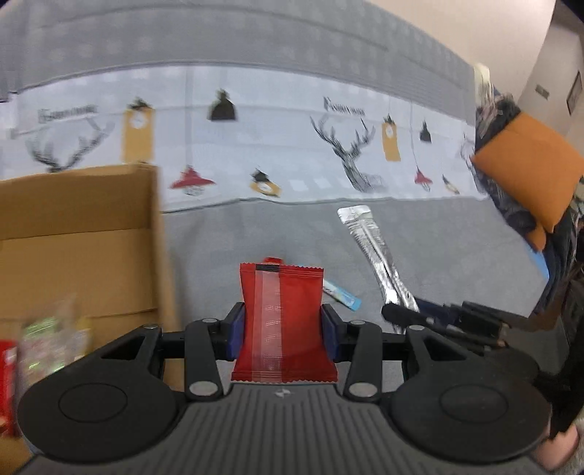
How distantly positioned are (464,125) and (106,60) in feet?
3.537

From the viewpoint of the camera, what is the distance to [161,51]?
1.206 feet

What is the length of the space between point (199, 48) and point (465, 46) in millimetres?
976

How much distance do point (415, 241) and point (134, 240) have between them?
501 mm

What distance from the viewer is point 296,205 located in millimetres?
483

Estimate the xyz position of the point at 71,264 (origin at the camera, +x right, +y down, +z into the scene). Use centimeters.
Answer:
(-26.6, 2.6, 25.9)

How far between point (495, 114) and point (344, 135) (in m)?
0.847

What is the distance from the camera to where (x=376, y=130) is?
625mm

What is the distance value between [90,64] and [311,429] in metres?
0.579

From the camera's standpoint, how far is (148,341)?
79 mm

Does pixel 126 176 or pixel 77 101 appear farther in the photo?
pixel 77 101

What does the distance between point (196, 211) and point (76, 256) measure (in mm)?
200

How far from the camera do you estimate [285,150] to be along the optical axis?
0.536 meters

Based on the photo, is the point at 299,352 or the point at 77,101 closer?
the point at 299,352

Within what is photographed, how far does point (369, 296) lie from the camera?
1.274ft

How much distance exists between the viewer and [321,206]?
0.502 metres

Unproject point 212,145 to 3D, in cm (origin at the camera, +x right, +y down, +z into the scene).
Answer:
(-13.7, -18.5, 47.4)

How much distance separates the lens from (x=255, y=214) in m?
0.437

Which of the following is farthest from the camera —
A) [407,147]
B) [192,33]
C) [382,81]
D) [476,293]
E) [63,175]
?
[407,147]

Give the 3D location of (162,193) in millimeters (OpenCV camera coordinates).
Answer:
(-204, -83, 414)

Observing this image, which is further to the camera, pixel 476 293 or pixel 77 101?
pixel 476 293

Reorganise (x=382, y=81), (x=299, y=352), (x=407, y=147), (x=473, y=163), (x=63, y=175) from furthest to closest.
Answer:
(x=473, y=163) → (x=407, y=147) → (x=382, y=81) → (x=63, y=175) → (x=299, y=352)

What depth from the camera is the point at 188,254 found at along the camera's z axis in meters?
0.358
